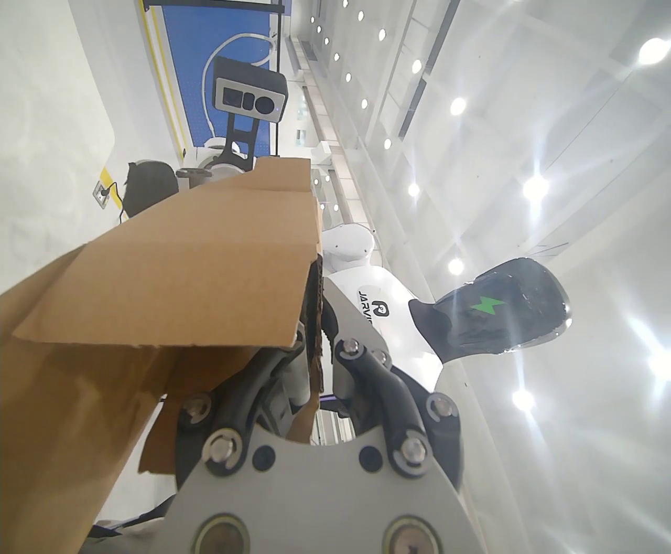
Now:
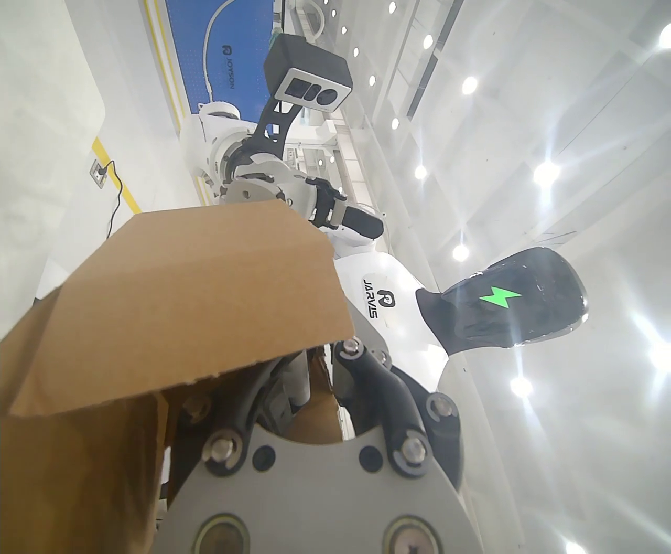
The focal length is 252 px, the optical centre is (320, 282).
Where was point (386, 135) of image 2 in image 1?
[379, 154]
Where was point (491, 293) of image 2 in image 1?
[480, 301]
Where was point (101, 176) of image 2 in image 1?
[104, 197]
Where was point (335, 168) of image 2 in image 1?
[330, 187]
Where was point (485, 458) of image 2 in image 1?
[490, 474]
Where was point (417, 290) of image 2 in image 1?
[410, 301]
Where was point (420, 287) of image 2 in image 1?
[413, 298]
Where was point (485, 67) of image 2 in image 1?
[472, 89]
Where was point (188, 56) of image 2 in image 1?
[189, 83]
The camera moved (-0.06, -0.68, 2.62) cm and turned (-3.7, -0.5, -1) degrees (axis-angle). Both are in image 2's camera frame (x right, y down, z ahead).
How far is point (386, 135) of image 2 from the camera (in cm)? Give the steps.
In image 1: (379, 154)
Lens distortion: small
Corrected for the turn = (379, 154) rotated by (3.7, 0.5, 1) degrees = (386, 134)
Disparity in y = 134 - 135 = -1 px, too small to triangulate
Depth by eye ≈ 556.3 cm
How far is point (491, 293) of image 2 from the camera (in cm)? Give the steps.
In image 1: (480, 301)
Lens distortion: small
Corrected for the turn = (480, 301) rotated by (3.7, 0.5, 1) degrees = (482, 288)
Disparity in x = 482 - 491 = -9 px, too small to triangulate
Depth by eye ≈ 44.1 cm
